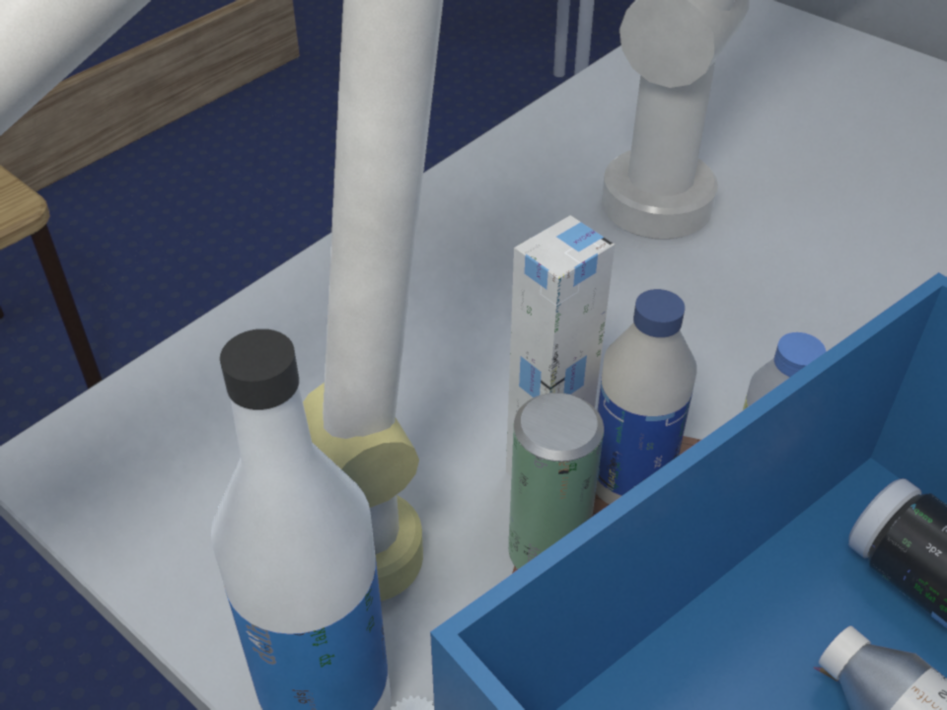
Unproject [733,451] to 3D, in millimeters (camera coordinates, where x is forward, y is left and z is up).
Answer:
(584, -142, -53)

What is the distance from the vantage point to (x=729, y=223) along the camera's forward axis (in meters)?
0.97

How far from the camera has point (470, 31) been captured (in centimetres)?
289.0

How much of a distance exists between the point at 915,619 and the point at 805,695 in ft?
0.32

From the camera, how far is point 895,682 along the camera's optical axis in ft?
1.94

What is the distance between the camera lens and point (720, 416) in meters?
0.81

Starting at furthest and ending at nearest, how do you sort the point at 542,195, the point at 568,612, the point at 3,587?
the point at 3,587 → the point at 542,195 → the point at 568,612

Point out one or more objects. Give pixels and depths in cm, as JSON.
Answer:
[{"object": "jar", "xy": [907, 544], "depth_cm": 65.9}, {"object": "can", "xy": [551, 471], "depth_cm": 61.7}]

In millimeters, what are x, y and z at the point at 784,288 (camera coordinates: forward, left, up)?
(911, -266, 57)

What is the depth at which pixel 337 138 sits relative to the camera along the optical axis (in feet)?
1.61

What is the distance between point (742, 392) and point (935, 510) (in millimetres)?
191

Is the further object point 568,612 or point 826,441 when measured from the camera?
point 826,441

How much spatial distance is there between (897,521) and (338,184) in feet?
1.35

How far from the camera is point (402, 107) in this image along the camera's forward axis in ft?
1.52

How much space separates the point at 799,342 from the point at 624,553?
206 millimetres

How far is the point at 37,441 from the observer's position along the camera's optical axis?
789 millimetres

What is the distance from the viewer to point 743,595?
2.275 ft

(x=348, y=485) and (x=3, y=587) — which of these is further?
(x=3, y=587)
